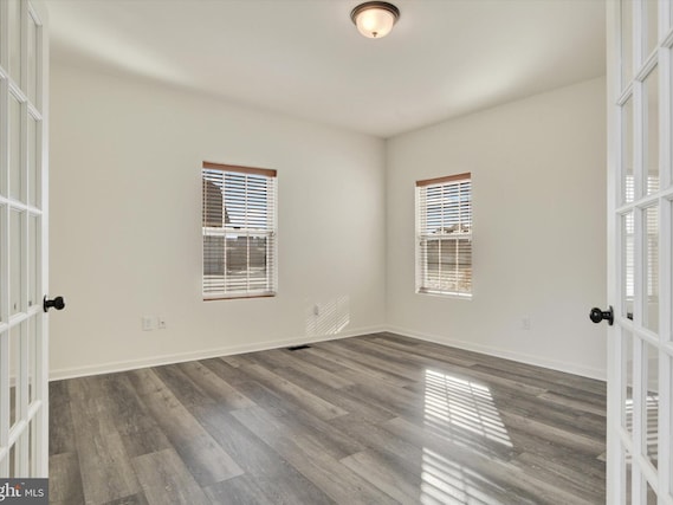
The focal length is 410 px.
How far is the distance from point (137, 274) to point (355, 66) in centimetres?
270

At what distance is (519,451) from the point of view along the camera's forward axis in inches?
86.4

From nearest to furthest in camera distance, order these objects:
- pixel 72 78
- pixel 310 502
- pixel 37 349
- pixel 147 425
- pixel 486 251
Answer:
pixel 37 349 < pixel 310 502 < pixel 147 425 < pixel 72 78 < pixel 486 251

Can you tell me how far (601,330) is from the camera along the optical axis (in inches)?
137

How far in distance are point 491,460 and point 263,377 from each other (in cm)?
203

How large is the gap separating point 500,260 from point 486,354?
1.00 metres

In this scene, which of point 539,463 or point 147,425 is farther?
point 147,425

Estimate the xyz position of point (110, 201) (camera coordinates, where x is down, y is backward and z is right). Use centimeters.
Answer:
(-46, -374, -202)

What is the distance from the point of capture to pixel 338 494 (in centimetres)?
183

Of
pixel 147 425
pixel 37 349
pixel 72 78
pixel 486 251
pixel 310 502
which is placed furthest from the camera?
pixel 486 251

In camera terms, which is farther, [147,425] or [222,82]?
[222,82]

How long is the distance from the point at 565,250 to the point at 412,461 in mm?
2620

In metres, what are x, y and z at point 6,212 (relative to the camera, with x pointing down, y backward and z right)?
(-0.11, -1.16, -0.91)

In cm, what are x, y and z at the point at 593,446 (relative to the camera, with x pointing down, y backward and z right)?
(107, -223, 141)

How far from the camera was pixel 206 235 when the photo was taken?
4273mm

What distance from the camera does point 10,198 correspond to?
118cm

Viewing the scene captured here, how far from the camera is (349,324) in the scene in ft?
17.3

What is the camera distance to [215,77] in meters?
3.70

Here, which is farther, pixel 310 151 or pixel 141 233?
pixel 310 151

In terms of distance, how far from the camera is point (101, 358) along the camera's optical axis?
12.1ft

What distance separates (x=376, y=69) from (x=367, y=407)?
272 centimetres

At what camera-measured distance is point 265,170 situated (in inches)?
182

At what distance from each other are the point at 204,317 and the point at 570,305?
11.5ft
